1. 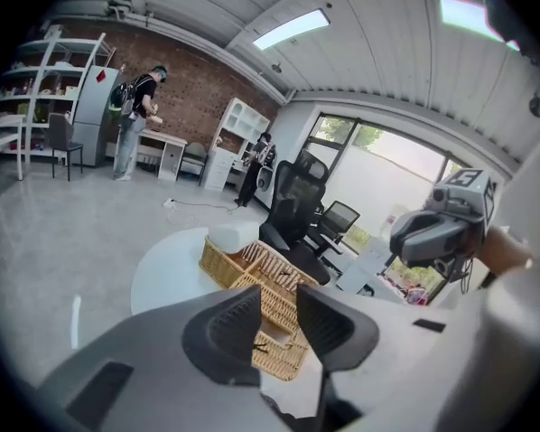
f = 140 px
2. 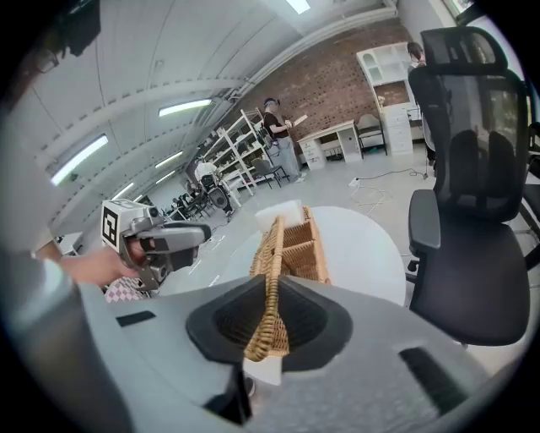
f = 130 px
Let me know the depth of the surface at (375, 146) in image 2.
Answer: Approximately 2.11 m
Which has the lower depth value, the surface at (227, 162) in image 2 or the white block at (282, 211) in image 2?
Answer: The white block at (282, 211) in image 2
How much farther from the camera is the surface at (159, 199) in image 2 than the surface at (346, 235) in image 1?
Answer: 2.48 m
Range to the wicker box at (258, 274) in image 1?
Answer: Approximately 0.39 m
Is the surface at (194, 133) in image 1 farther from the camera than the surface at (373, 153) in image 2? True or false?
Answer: True
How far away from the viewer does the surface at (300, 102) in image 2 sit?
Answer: Approximately 2.34 m
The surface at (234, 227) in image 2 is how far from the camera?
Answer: Approximately 2.34 m
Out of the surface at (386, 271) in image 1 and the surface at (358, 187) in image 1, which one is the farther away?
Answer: The surface at (358, 187) in image 1
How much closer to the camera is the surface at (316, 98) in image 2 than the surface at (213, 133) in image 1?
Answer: 0.50 m
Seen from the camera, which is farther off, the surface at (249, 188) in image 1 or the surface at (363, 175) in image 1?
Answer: The surface at (249, 188) in image 1
